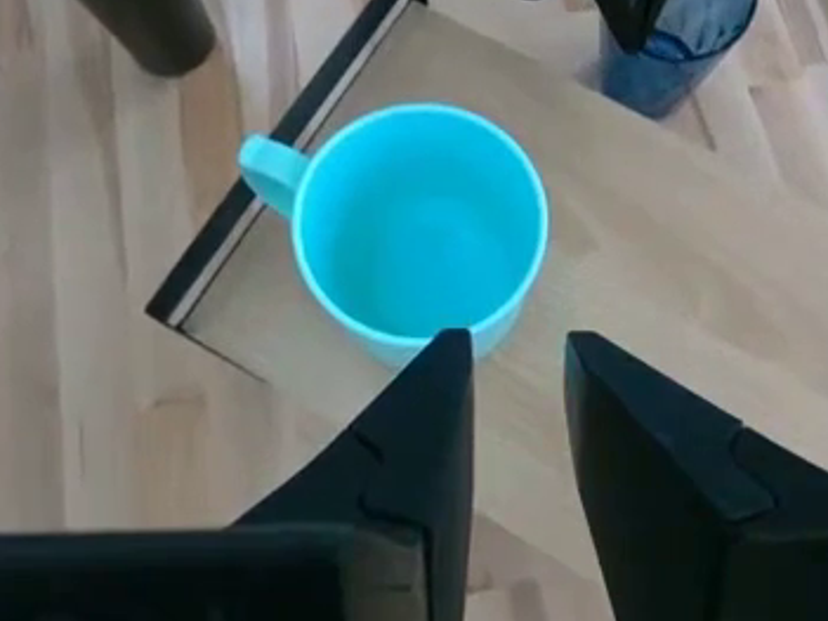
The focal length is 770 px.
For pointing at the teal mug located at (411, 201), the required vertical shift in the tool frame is down.
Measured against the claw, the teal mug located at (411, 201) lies left.
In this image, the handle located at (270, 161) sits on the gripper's left.
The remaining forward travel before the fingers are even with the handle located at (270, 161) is 17.5 cm.
